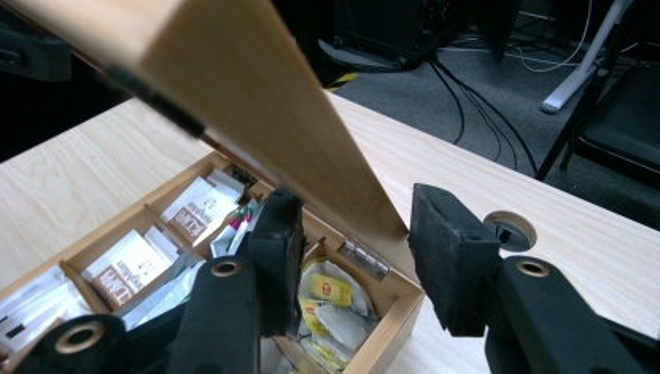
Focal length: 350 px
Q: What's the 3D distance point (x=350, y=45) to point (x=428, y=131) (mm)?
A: 682 mm
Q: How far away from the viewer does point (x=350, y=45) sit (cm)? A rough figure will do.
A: 178 cm
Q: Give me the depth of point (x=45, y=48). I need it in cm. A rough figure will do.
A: 18 cm
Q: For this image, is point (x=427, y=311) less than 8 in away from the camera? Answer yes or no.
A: No
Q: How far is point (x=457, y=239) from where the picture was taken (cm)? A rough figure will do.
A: 7 cm
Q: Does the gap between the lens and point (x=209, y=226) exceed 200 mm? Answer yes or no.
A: Yes
